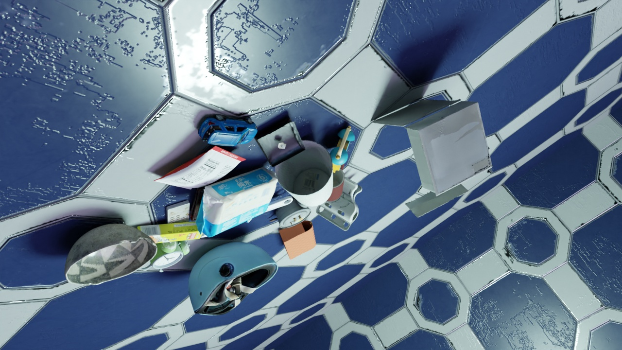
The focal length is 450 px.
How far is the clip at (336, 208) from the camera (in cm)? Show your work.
Opposite edges: (357, 183), (330, 222)
Actual size ~ 14.2 cm
Size in pixels = sqrt((357 - 330)**2 + (222 - 183)**2) = 47 px
Distance from the camera = focal length * actual size / size in pixels = 450 * 14.2 / 47 = 136.0 cm
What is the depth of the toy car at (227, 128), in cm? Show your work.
Opposite edges: (198, 128), (256, 134)
Actual size ~ 11.0 cm
Size in pixels = sqrt((256 - 198)**2 + (134 - 128)**2) = 58 px
Distance from the camera = focal length * actual size / size in pixels = 450 * 11.0 / 58 = 85.3 cm
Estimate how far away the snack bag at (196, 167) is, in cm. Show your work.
Opposite edges: (155, 181), (244, 158)
Actual size ~ 18.6 cm
Size in pixels = sqrt((244 - 155)**2 + (181 - 158)**2) = 92 px
Distance from the camera = focal length * actual size / size in pixels = 450 * 18.6 / 92 = 91.0 cm
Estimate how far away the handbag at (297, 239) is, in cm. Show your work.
Opposite edges: (283, 244), (314, 233)
Actual size ~ 11.0 cm
Size in pixels = sqrt((314 - 283)**2 + (244 - 233)**2) = 33 px
Distance from the camera = focal length * actual size / size in pixels = 450 * 11.0 / 33 = 150.0 cm
